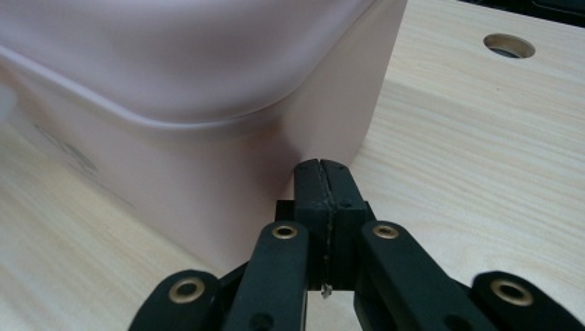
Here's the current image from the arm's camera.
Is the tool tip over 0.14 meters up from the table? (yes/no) no
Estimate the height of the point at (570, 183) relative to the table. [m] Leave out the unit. 0.000
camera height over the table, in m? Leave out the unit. 0.169
